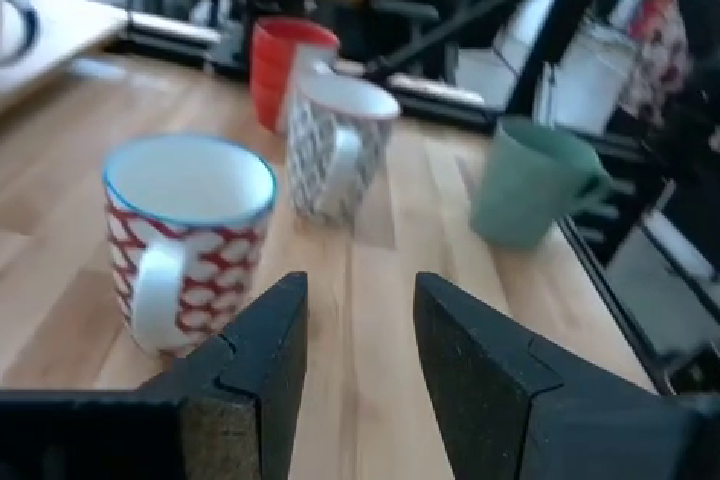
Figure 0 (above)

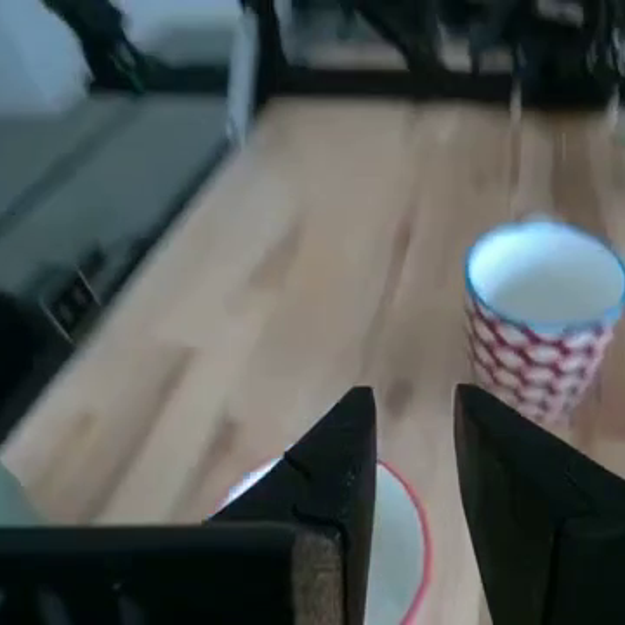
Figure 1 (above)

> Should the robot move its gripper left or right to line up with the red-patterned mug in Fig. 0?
left
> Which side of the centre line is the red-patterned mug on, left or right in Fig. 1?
right
